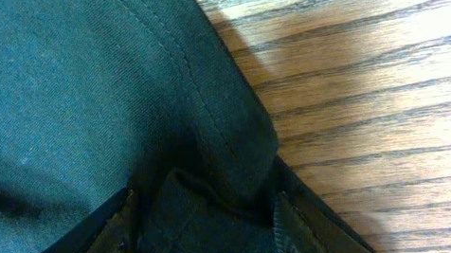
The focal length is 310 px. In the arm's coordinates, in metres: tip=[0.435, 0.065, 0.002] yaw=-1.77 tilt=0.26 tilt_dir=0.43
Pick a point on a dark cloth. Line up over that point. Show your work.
Dark cloth: pixel (81, 98)
Where the gripper would land: (205, 205)
Gap right in the picture ≈ -0.039 m
Gap up in the picture ≈ 0.032 m
Picture right, in the arm's axes = (cos(yaw), sin(yaw)) = (cos(-1.77), sin(-1.77)) = (-0.198, -0.980)
Picture up, in the arm's axes = (-sin(yaw), cos(yaw)) = (0.980, -0.198)
Move = gap right × picture right + gap up × picture up = -0.039 × (-0.198, -0.980) + 0.032 × (0.980, -0.198) = (0.039, 0.032) m
New position = tip + move = (0.435, 0.065) + (0.039, 0.032) = (0.474, 0.097) m
Length of the move = √(0.039² + 0.032²) = 0.050 m
Lined up to begin with (within 0.02 m)? 0.050 ≥ 0.02, so no
